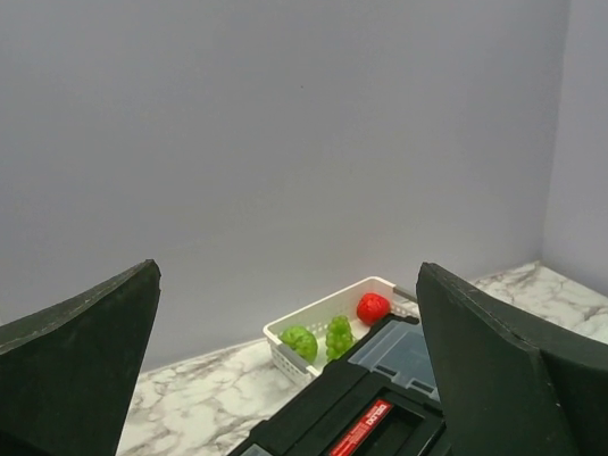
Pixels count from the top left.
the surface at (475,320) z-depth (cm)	9.6
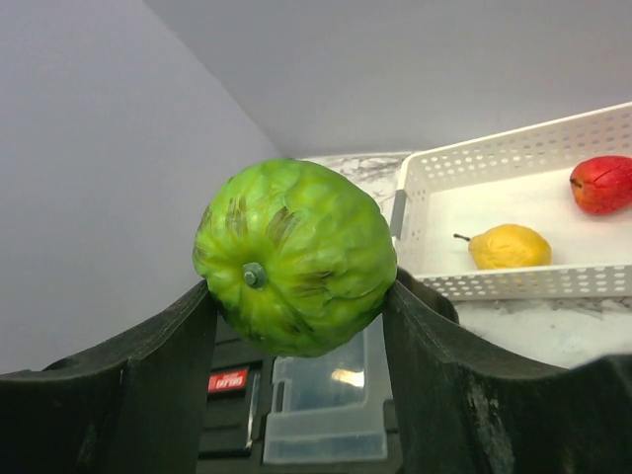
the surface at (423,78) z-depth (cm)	55.6
